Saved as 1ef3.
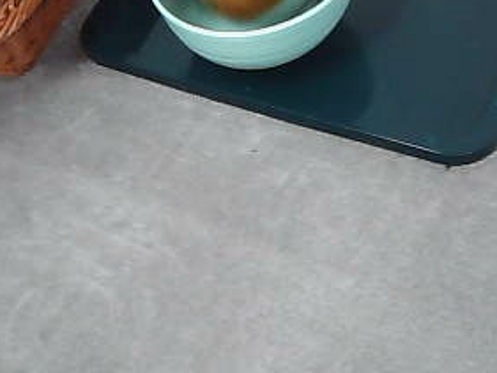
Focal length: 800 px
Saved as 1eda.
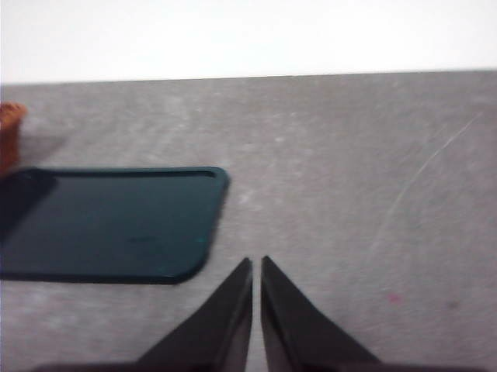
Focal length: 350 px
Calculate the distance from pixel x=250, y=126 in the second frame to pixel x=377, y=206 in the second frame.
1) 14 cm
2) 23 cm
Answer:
2
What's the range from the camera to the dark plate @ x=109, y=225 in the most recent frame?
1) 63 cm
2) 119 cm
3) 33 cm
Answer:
3
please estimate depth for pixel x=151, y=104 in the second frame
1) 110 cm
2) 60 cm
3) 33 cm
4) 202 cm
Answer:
2
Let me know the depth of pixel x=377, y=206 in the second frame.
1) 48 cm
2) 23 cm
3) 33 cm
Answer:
3
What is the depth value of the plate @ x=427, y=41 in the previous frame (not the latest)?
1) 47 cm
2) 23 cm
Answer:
1
